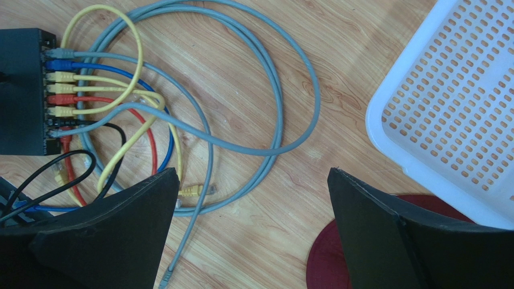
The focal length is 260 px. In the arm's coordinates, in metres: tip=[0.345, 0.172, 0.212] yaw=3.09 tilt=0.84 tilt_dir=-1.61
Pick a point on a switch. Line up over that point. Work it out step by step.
Switch: pixel (21, 90)
Going straight down, the gripper lands at: (256, 152)
Offset right in the picture ≈ -0.297 m
Offset up in the picture ≈ 0.080 m
Picture right, in the arm's axes = (cos(yaw), sin(yaw)) = (cos(3.09), sin(3.09)) = (-0.999, 0.052)
Picture up, in the arm's axes = (-sin(yaw), cos(yaw)) = (-0.052, -0.999)
Move = offset right × picture right + offset up × picture up = -0.297 × (-0.999, 0.052) + 0.080 × (-0.052, -0.999) = (0.293, -0.095) m
New position = tip + move = (0.345, 0.172) + (0.293, -0.095) = (0.638, 0.077) m
Distance to move = √(0.293² + (-0.095)²) = 0.308 m
Lined up to begin with (within 0.02 m)? 0.308 ≥ 0.02, so no
